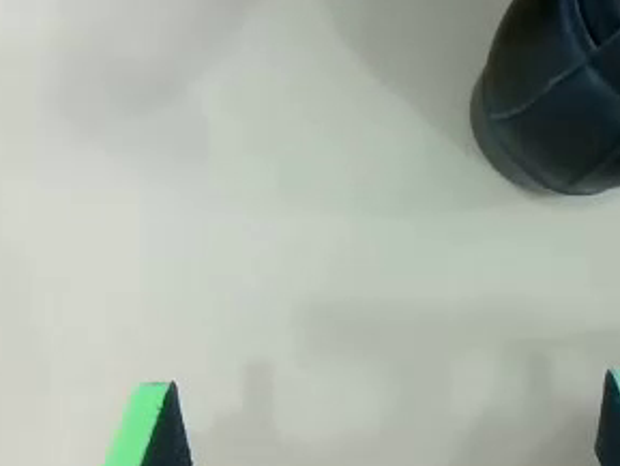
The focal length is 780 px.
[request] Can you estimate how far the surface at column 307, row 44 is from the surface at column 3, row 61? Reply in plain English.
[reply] Close to 4.4 in.
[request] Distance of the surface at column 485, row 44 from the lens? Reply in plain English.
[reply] I'd say 10.8 in.
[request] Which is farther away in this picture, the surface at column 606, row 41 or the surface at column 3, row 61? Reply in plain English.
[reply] Farther: the surface at column 3, row 61
